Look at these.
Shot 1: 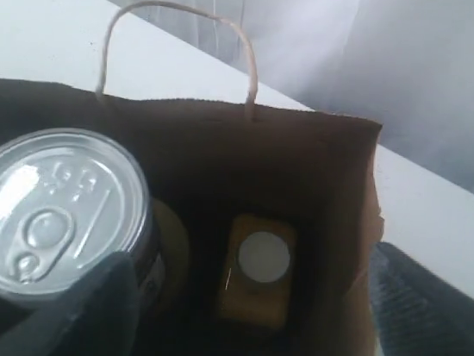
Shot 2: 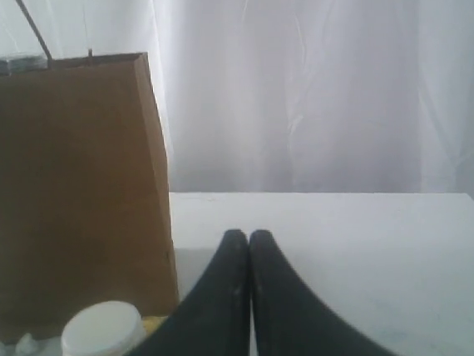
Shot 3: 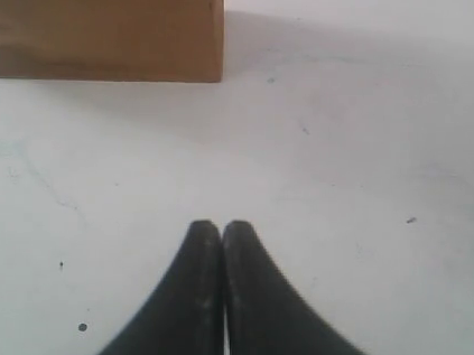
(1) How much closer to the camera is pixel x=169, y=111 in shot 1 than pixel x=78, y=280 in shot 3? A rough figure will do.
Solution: 98 millimetres
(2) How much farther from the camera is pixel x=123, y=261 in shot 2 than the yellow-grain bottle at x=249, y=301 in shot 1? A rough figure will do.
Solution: 139 millimetres
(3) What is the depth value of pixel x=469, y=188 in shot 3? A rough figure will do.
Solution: Around 373 millimetres
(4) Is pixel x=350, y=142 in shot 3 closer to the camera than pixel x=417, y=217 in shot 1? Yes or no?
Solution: Yes
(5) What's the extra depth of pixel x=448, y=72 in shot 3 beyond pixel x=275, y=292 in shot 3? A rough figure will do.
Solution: Around 391 millimetres
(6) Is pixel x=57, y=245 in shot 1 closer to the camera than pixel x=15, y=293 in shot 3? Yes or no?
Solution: Yes
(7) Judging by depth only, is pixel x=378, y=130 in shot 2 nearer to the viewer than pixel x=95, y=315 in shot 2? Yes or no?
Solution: No
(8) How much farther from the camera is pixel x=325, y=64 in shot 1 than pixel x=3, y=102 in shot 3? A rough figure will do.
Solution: 147 millimetres
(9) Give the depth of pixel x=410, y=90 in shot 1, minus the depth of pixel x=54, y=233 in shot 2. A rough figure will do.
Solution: 126 millimetres
